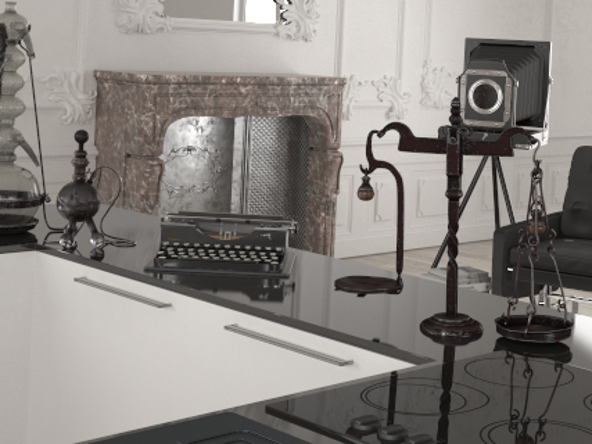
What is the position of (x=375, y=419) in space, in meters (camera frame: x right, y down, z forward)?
(0.12, 0.30, 1.93)

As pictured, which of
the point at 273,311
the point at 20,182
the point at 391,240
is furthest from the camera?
the point at 391,240

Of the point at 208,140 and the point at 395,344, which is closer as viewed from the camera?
the point at 395,344

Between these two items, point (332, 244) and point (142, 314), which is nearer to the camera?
point (142, 314)

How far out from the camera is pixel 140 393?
307 cm

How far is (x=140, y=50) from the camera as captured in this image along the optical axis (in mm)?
7040

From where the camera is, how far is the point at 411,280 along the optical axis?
309 centimetres

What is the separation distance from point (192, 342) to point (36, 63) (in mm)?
4043

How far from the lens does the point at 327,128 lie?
748cm

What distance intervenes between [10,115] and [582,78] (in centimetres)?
728

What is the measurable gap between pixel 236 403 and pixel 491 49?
4.58m

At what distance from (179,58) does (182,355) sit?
450 centimetres

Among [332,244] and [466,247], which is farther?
[466,247]

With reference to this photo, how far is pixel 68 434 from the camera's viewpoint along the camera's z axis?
3325 millimetres

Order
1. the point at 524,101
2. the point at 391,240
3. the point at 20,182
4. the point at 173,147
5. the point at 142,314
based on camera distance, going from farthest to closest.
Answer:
the point at 391,240 → the point at 173,147 → the point at 524,101 → the point at 20,182 → the point at 142,314

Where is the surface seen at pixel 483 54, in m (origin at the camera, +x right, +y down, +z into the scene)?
(1.06, -0.94, 6.88)

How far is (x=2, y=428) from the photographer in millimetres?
3427

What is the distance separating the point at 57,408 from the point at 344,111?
5.01 meters

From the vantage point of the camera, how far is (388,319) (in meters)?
2.66

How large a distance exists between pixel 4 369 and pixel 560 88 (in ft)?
23.5

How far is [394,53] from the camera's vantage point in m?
8.45

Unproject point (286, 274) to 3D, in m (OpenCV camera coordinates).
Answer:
(-0.02, 0.13, 3.08)

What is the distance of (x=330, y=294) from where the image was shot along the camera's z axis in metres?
2.89
